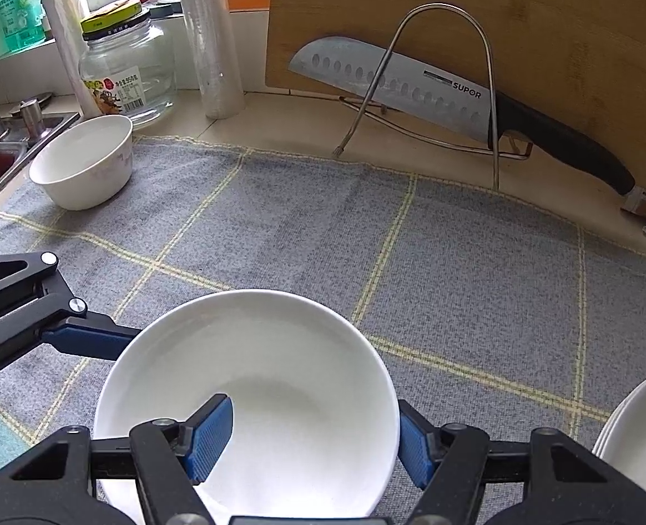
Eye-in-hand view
Quick check: how far is the spot at (484,201) from the grey mat located at (464,273)? No need to be exact. 79 mm
What's the distance between the spot at (349,495) and the spot at (236,223)? No need to be exact. 232 mm
Does the spot at (478,479) or the grey mat located at (464,273) sit farther from the camera? the grey mat located at (464,273)
Between the spot at (372,162) and the spot at (349,495), which is nearer the lens? the spot at (349,495)
Tell me which of the spot at (236,223) and the spot at (533,396) sits nearer to the lens. the spot at (533,396)
the camera and the spot at (484,201) more than 160 mm apart? yes
Please report the distance between the lens and the spot at (6,224). No need to be exact. 340 mm
